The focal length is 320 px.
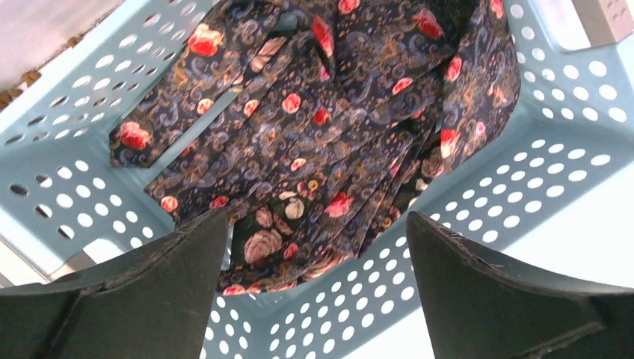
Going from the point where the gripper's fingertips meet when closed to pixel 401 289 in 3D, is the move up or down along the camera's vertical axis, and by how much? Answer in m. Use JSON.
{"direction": "down", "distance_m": 0.051}

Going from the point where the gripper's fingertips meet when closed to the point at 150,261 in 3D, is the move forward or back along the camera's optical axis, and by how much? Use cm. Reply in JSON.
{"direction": "back", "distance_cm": 6.3}

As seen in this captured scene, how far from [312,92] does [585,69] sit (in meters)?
0.15

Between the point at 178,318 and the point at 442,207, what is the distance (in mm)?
192

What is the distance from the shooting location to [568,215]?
173 millimetres

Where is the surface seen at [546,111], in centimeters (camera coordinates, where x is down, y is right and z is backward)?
(-4.7, 15.5, -21.7)

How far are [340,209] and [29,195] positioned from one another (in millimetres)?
167

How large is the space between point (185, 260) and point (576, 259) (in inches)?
13.00

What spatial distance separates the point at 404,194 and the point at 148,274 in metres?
0.16

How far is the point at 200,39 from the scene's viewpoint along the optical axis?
185mm

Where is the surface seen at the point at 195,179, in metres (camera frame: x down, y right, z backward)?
(0.000, -0.083, -0.216)

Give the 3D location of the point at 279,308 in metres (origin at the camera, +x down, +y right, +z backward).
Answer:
(0.104, -0.033, -0.261)

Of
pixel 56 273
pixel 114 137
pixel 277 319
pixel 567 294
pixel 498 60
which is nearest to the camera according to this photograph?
pixel 567 294

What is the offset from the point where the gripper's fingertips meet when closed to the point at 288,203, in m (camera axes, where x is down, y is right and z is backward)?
(0.000, -0.020, -0.088)

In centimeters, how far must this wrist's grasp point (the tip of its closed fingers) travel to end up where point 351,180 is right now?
6.4

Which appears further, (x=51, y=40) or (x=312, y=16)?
(x=51, y=40)

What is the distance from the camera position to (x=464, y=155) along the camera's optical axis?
0.19 meters

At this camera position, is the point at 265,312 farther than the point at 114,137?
Yes

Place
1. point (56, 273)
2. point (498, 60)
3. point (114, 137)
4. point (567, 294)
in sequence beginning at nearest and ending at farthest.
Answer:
1. point (567, 294)
2. point (56, 273)
3. point (498, 60)
4. point (114, 137)

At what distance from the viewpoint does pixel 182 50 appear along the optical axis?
19.4 centimetres

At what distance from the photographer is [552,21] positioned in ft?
0.56

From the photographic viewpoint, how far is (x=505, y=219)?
0.19m

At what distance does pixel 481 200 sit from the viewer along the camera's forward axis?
0.705ft

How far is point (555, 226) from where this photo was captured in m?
0.17

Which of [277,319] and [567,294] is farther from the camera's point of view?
[277,319]

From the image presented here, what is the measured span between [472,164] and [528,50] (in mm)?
83

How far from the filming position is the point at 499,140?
0.781ft
